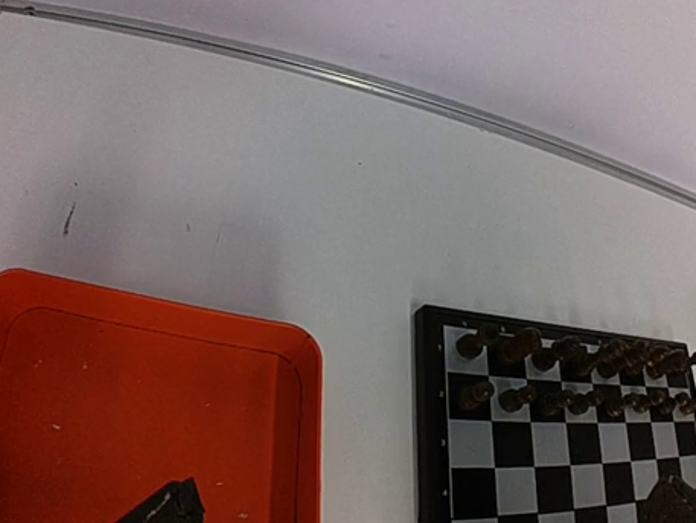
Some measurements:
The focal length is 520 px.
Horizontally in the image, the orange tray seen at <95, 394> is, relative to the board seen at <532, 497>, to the left.
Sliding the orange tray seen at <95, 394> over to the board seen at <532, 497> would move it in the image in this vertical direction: down.
